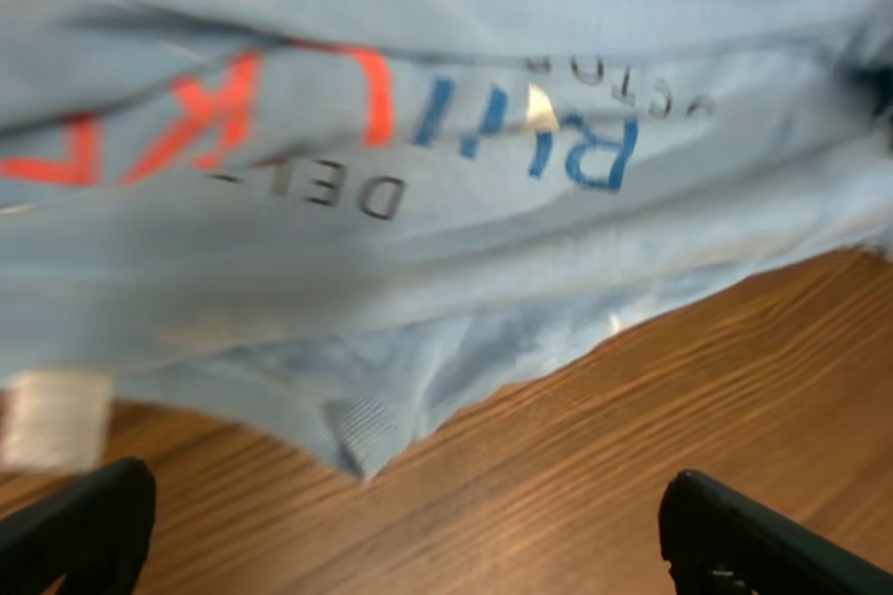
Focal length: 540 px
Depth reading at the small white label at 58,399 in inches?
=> approximately 7 inches
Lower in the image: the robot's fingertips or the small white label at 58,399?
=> the robot's fingertips
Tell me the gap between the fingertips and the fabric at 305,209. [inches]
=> approximately 4 inches
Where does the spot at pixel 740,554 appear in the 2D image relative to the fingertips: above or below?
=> below
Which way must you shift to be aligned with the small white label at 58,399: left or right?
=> left
